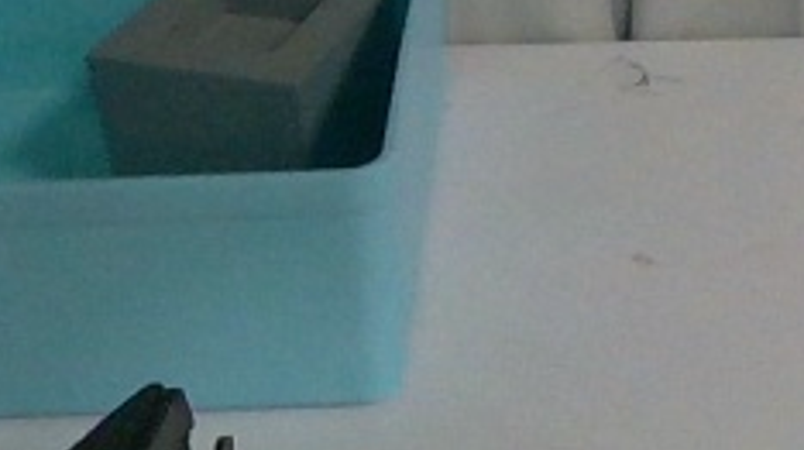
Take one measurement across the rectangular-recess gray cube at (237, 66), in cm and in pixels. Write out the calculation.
True size ≈ 9.7 cm
Edge pixels: (91, 66), (348, 66)
Apparent size = 348 − 91 = 257 px
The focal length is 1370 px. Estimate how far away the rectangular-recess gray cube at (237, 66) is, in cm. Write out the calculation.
Distance from the camera = focal length × true size / apparent size = 1370 × 9.7 / 257 = 51.7 cm
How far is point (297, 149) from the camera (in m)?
0.505
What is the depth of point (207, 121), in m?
0.511
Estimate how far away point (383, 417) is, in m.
0.473
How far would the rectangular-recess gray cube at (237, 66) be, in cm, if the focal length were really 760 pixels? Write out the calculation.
Distance from the camera = focal length × true size / apparent size = 760 × 9.7 / 257 = 28.7 cm
